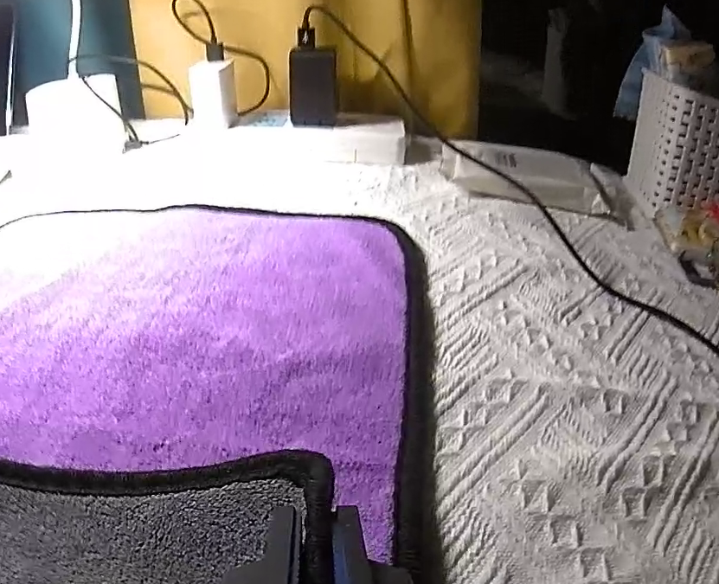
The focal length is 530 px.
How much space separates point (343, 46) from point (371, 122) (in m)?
0.077

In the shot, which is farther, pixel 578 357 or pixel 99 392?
pixel 578 357

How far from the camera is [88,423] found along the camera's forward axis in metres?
0.185

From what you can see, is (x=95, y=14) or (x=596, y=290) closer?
(x=596, y=290)

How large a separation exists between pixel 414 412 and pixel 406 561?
0.217ft

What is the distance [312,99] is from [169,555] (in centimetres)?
37.6

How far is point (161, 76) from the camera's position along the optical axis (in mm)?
482

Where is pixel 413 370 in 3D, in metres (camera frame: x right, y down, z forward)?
(0.023, 0.033, 0.221)

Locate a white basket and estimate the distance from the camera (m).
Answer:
[696,149], 0.345 m

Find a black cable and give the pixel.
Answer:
[709, 343]

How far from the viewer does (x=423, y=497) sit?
0.563ft

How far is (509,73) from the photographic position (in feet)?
1.509

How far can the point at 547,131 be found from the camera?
48.5 cm

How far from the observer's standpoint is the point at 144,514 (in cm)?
14.5

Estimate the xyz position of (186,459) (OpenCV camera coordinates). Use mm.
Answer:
(-61, 58, 173)

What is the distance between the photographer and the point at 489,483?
178mm

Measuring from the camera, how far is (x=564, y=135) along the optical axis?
48.1 cm

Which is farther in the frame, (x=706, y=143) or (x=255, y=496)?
(x=706, y=143)

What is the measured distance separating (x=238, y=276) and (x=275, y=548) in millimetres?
197
